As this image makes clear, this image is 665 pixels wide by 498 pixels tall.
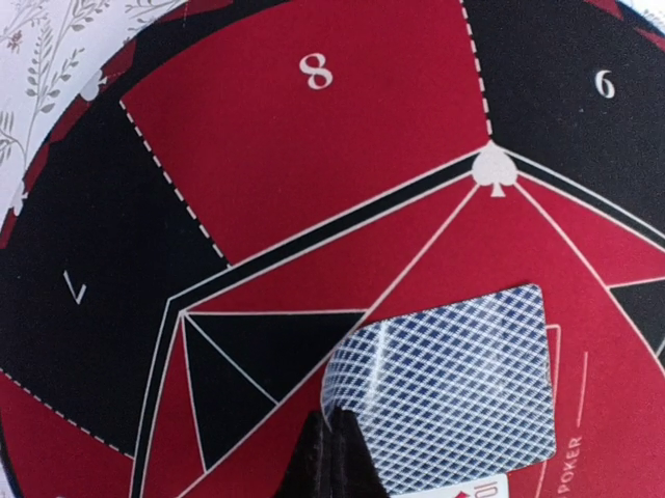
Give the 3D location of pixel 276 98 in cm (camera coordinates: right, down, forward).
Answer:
(-1.7, -4.7, 10.6)

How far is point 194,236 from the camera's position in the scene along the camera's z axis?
0.106m

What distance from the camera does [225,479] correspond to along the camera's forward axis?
10.2 cm

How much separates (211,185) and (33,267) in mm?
89

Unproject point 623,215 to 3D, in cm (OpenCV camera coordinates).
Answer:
(10.5, -1.1, 9.7)

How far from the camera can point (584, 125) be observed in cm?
9.9

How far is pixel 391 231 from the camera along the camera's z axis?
0.102m

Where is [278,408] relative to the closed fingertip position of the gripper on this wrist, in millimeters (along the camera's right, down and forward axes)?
(-16, -1, 8)

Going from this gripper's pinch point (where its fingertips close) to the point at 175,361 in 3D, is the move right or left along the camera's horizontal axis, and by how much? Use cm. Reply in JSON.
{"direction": "left", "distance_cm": 5.1}

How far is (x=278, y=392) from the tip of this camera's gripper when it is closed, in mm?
19

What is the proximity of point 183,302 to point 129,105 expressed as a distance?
75 mm

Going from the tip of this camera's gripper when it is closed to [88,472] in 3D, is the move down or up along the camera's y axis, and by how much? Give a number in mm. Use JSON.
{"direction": "down", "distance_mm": 47}

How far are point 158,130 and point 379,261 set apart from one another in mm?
86

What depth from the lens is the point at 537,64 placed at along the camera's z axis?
0.329ft

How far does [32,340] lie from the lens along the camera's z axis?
11.0cm

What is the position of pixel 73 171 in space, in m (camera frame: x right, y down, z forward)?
(-0.099, -0.028, 0.110)

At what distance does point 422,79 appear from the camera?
10.3cm

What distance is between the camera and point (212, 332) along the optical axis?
104 millimetres

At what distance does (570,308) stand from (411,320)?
0.056 metres

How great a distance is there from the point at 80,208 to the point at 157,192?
0.036 metres

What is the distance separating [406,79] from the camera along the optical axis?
10.3 centimetres
